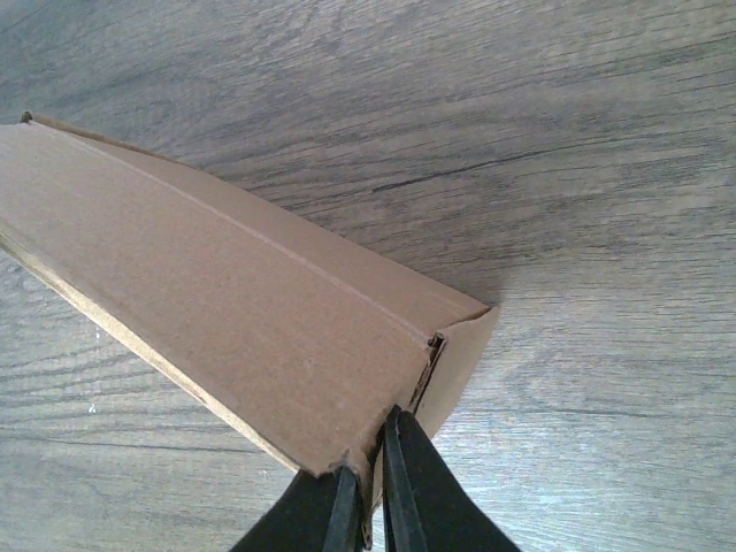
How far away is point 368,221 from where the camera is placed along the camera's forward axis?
0.21m

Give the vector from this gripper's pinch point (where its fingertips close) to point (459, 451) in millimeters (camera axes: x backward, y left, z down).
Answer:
(-99, -39, 42)

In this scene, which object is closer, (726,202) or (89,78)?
(726,202)

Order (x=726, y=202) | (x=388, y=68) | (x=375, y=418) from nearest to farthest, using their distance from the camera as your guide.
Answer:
(x=375, y=418) → (x=726, y=202) → (x=388, y=68)

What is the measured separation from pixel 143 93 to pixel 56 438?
23.2cm

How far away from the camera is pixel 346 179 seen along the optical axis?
21.6 centimetres

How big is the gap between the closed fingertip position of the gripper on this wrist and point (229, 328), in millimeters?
40

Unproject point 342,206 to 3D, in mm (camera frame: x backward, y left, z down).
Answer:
(-217, 11, -34)

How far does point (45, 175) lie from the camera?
0.14 metres

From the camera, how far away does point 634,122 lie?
0.17 meters

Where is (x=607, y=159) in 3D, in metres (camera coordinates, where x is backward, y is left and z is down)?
(-0.173, -0.094, -0.045)

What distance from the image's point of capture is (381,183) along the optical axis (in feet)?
0.69

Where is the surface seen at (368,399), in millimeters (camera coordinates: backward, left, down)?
(-90, -1, 25)

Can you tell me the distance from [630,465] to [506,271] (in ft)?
0.28

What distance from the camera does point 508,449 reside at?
0.610 ft

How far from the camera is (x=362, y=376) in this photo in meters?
0.10

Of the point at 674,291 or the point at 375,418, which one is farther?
the point at 674,291

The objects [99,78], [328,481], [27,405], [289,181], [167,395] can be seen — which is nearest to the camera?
[328,481]

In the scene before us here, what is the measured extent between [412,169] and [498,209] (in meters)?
0.04

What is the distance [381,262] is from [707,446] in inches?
5.47

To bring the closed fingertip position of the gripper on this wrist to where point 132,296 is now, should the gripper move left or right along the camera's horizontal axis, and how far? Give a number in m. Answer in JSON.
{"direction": "left", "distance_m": 0.056}

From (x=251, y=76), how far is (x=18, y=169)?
0.421 ft

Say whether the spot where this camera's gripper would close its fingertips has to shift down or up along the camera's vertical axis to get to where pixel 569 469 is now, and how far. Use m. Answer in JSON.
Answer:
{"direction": "down", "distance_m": 0.043}

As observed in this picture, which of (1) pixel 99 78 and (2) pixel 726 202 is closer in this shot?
(2) pixel 726 202

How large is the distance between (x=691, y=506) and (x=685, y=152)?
5.08 inches

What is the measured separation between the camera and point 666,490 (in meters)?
0.16

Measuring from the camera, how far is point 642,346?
0.550 feet
